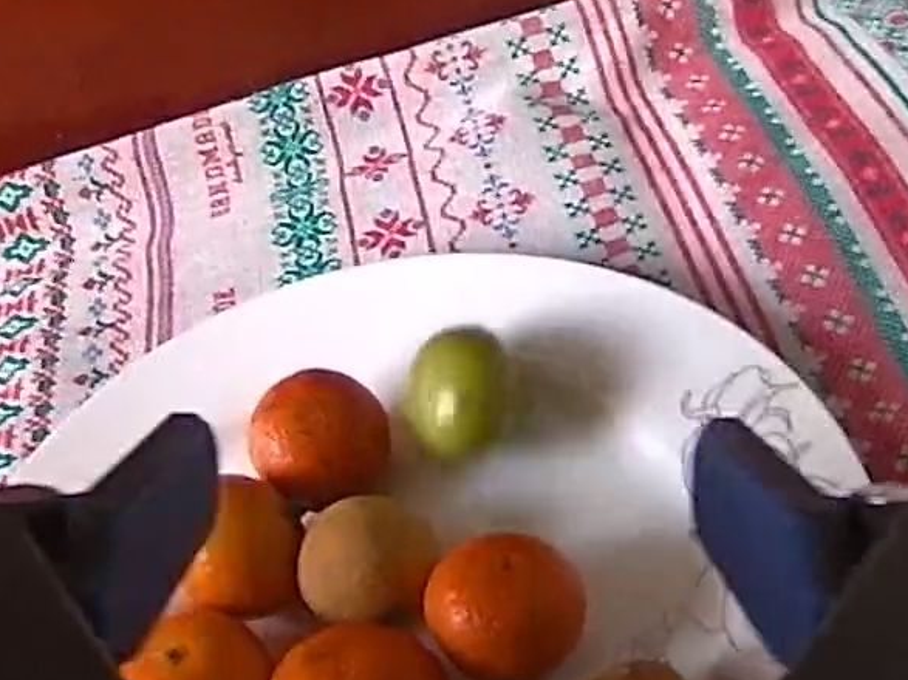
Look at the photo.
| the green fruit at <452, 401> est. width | 0.9 inches |
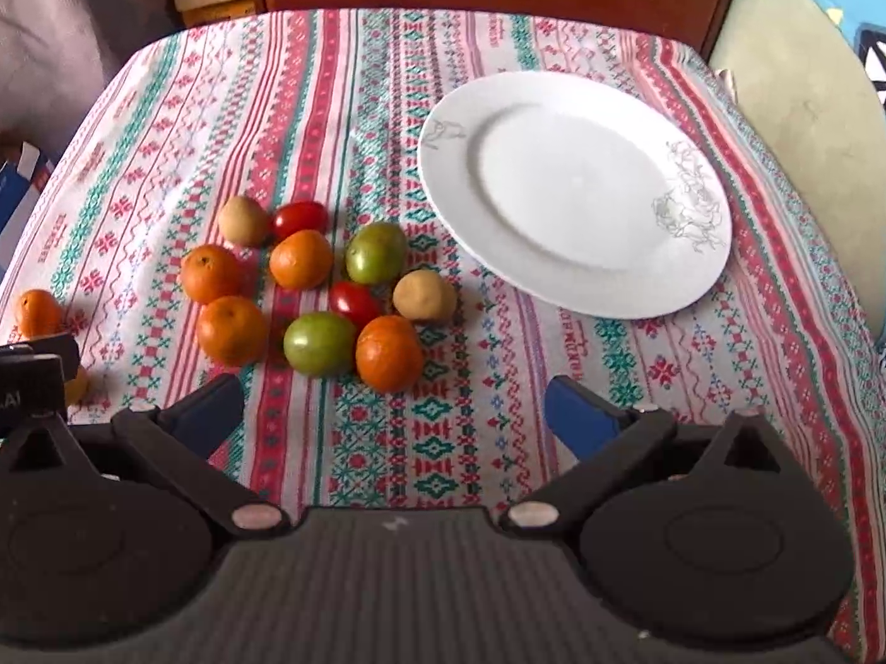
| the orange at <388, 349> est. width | 1.1 inches |
